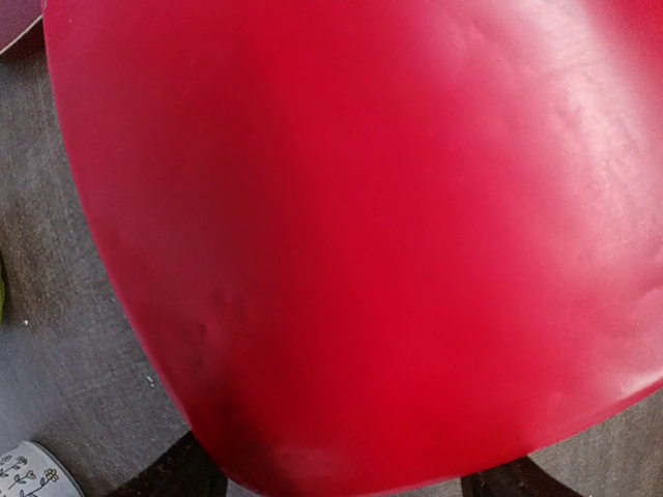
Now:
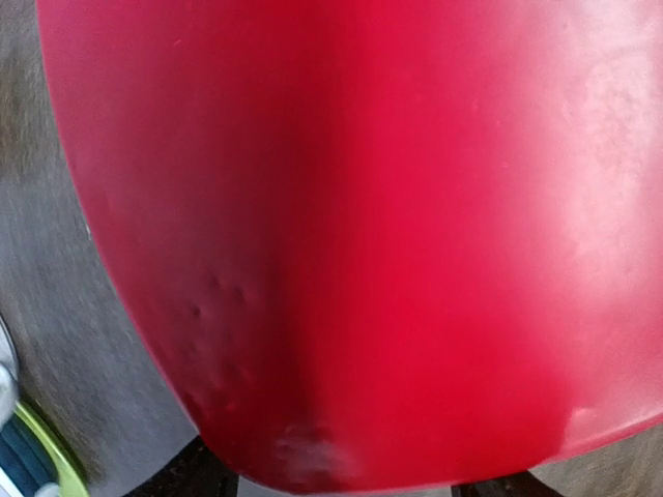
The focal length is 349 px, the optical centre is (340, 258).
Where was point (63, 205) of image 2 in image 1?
[116, 358]
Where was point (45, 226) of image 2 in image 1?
[98, 378]
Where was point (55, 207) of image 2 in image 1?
[106, 360]
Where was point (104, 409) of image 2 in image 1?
out of view
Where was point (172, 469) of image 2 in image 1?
on the gripper
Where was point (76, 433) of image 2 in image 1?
out of view
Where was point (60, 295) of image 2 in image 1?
[130, 439]
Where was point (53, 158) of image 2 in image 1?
[92, 314]
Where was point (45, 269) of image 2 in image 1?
[106, 418]
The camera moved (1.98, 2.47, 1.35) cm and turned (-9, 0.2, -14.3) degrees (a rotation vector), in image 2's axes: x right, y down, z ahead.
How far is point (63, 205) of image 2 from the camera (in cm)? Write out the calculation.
Same point in image 1: (116, 358)
Lens distortion: too large to triangulate
Depth by eye ≈ 13.7 cm
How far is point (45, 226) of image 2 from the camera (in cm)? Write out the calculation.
Same point in image 1: (98, 378)
Lens distortion: too large to triangulate
Depth by eye ≈ 14.5 cm
